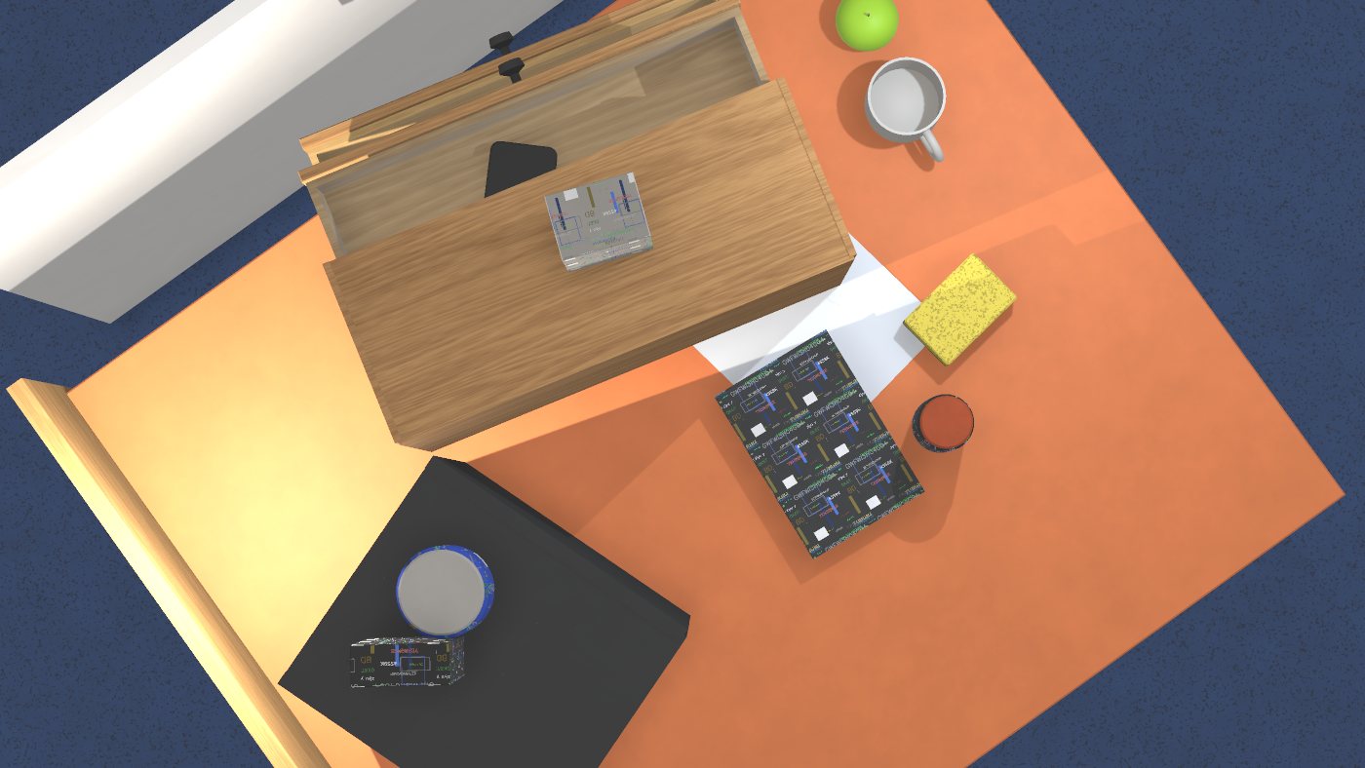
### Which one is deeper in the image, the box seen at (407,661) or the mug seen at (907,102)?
The mug.

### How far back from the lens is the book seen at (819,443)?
3.79 metres.

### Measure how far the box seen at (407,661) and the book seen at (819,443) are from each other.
0.76 metres.

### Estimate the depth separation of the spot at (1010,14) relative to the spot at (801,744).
0.98 metres.

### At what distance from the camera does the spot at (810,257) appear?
3.43 metres.

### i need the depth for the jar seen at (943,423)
3.70 metres.

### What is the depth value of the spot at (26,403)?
3.61 metres.

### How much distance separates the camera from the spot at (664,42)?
3.47 metres.

